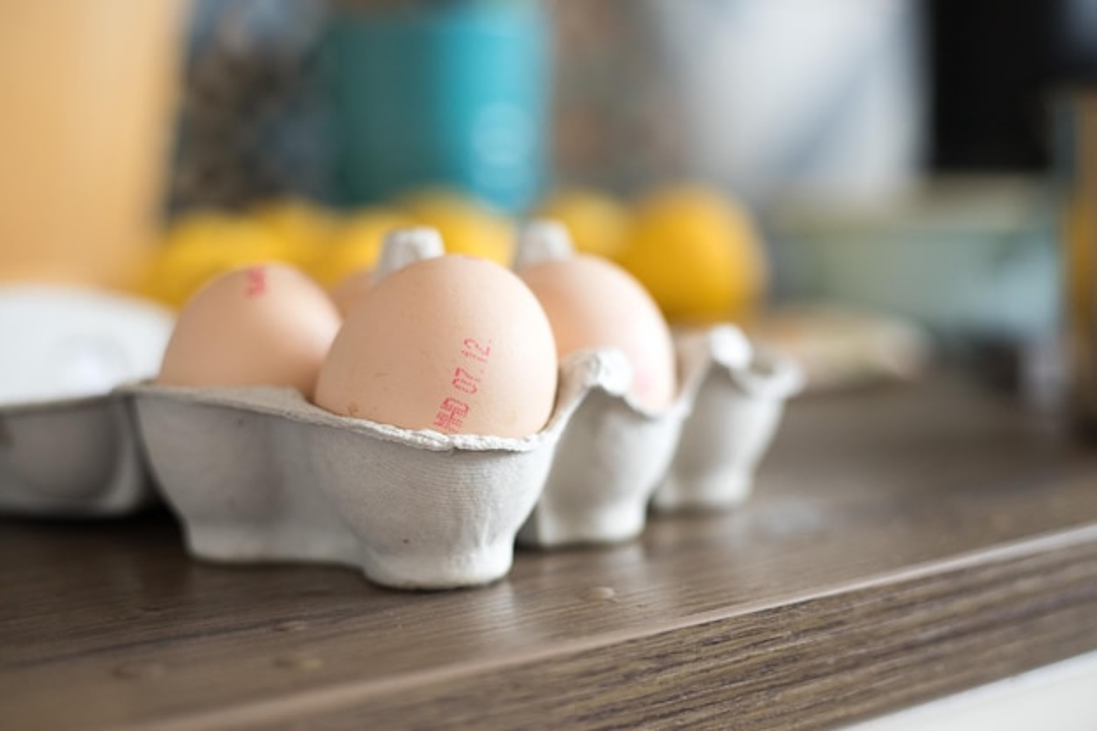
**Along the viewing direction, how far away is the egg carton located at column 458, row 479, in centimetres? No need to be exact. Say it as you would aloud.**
Forty centimetres.

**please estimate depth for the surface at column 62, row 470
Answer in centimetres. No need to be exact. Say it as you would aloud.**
Forty-eight centimetres.

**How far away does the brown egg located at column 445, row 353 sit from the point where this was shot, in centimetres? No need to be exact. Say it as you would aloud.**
Forty centimetres.

